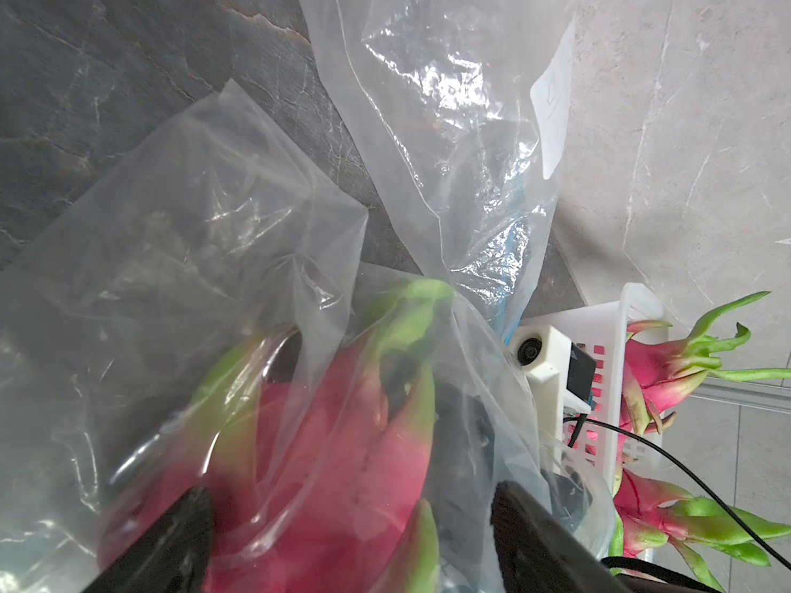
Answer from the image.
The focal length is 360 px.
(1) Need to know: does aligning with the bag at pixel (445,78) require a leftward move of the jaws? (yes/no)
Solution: No.
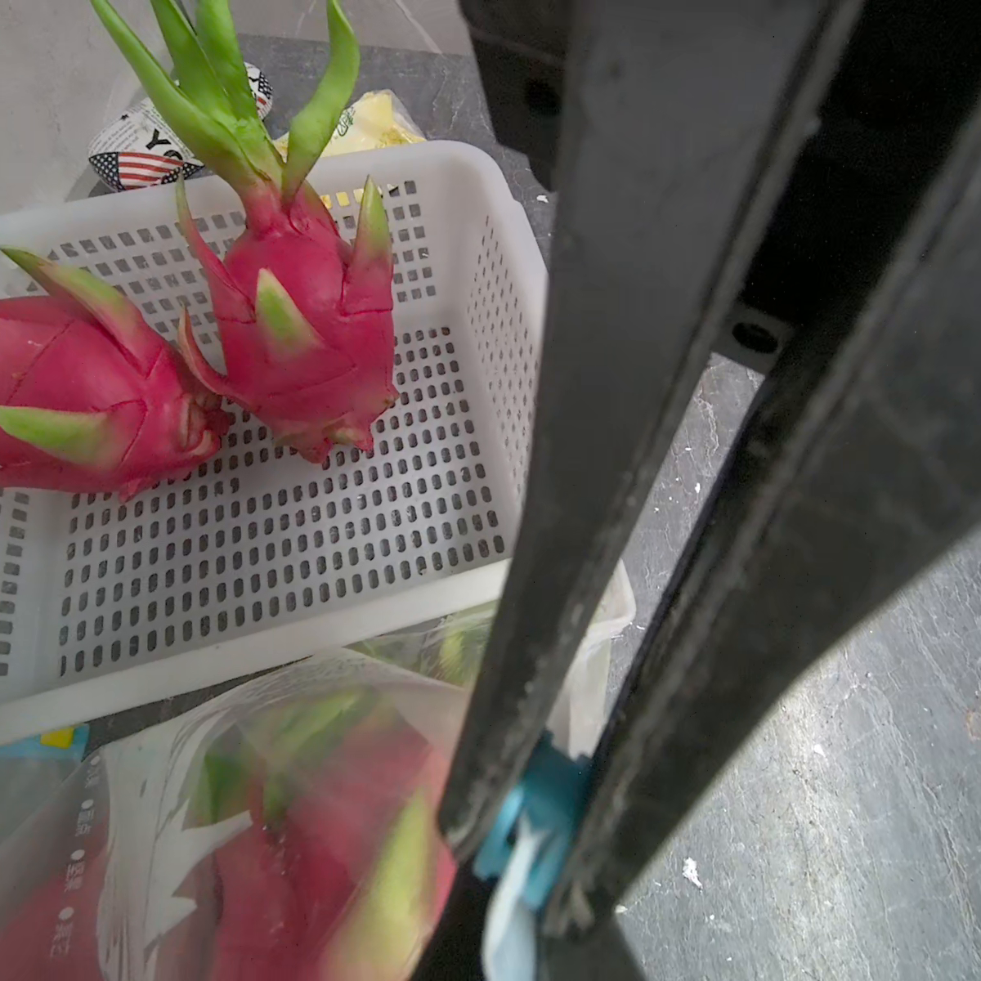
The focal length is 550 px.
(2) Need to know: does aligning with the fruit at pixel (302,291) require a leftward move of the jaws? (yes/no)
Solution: Yes.
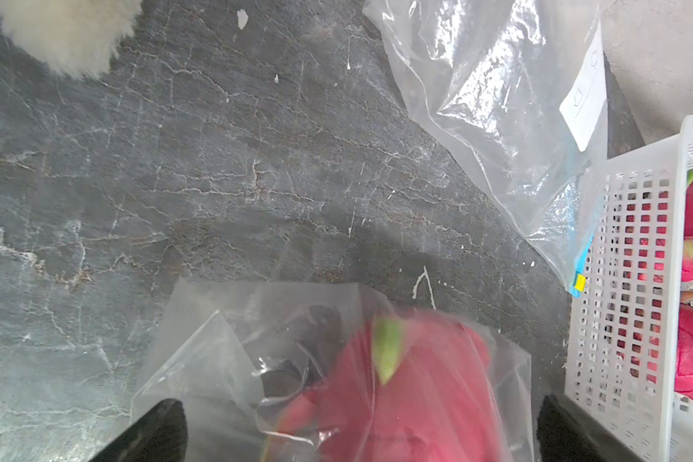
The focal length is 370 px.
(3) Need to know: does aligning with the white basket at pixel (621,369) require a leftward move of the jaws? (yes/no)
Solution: No.
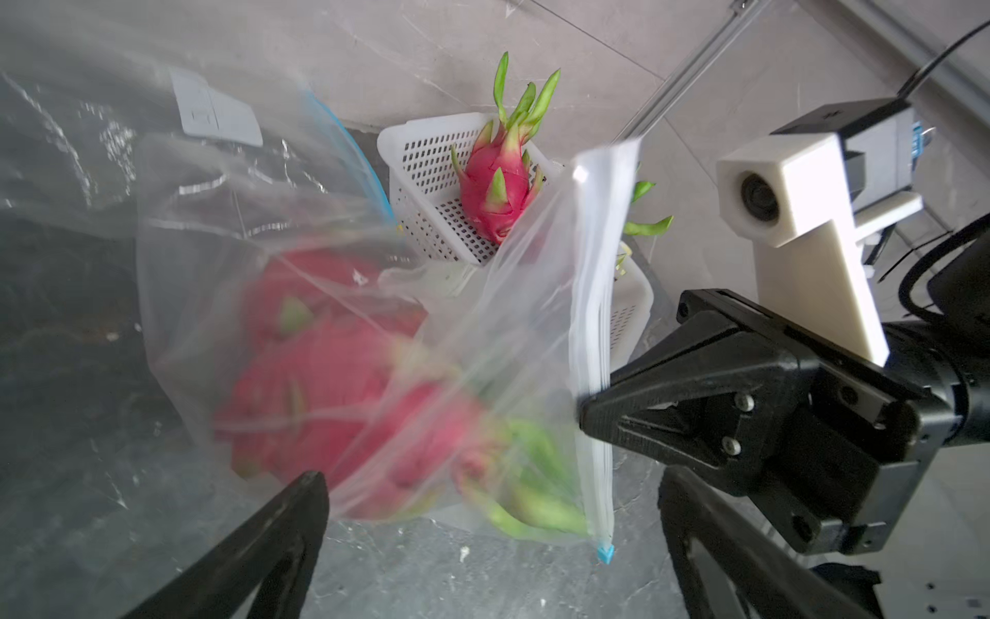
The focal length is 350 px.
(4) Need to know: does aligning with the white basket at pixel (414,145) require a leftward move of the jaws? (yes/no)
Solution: Yes.
